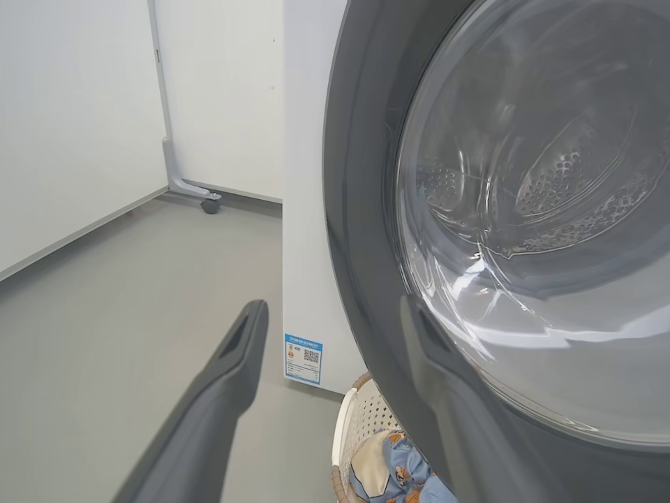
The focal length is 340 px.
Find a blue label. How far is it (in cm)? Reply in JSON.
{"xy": [303, 358], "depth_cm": 57.1}
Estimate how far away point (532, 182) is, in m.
0.385
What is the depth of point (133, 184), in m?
1.054
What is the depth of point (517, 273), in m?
0.426
